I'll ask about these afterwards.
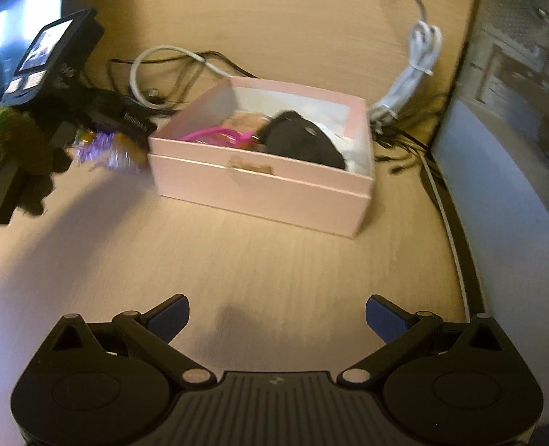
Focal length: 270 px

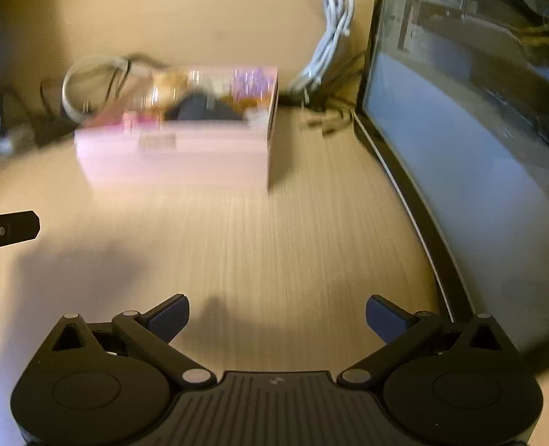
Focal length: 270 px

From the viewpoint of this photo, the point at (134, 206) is 23.3 cm away.
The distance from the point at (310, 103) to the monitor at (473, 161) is 28.2 cm.
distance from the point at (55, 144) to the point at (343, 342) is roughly 47.8 cm
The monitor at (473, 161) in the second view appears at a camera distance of 14.4 cm.
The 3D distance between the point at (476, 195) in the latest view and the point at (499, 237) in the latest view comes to 3.4 cm.
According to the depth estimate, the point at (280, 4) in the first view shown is 28.8 cm from the camera.
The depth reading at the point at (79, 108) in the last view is 34.6 cm.
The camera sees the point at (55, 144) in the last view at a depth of 32.1 cm.
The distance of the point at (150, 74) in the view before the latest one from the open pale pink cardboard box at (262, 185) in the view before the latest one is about 35.6 cm.
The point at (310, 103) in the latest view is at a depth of 37.8 cm.
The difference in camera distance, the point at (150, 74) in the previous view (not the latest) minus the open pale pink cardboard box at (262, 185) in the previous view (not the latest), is 16.8 cm.
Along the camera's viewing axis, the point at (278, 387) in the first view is 5.1 cm out.
